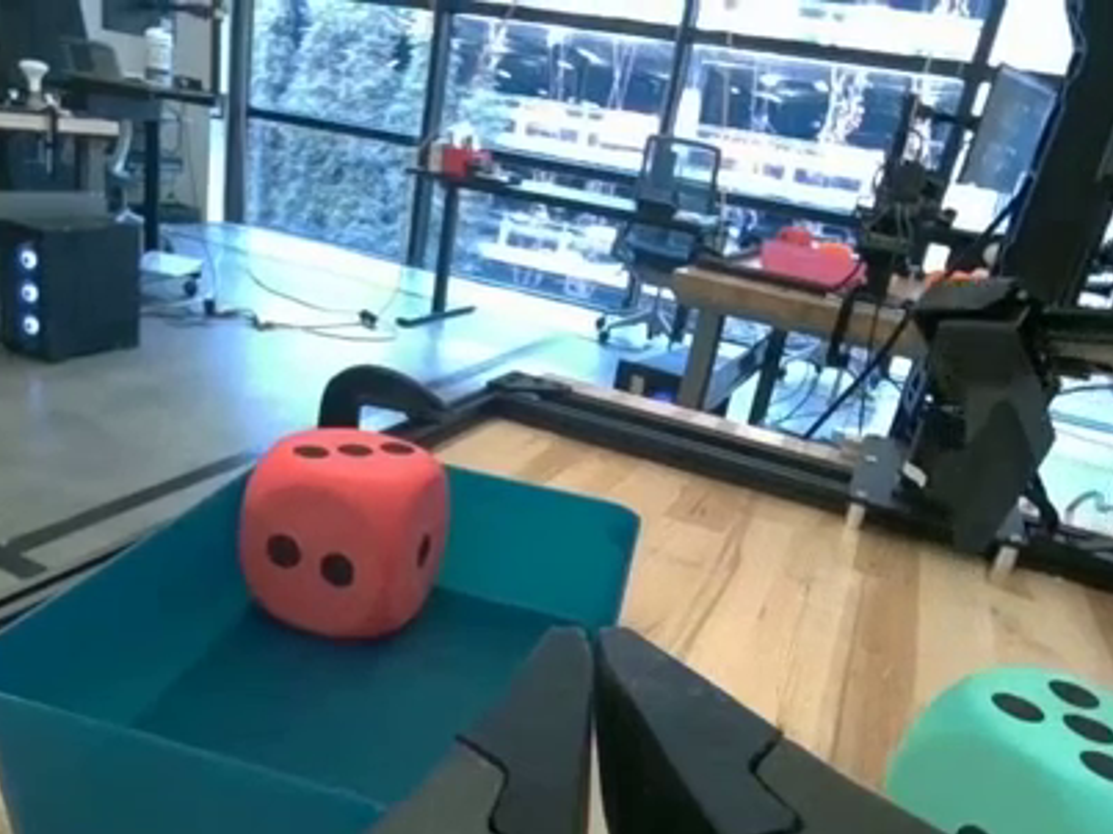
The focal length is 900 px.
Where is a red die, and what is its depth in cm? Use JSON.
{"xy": [349, 487], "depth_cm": 39.5}
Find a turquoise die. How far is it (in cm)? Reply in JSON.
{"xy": [1037, 760], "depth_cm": 28.4}
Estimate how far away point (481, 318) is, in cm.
476.6
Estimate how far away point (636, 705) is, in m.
0.08
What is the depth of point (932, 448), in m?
0.66
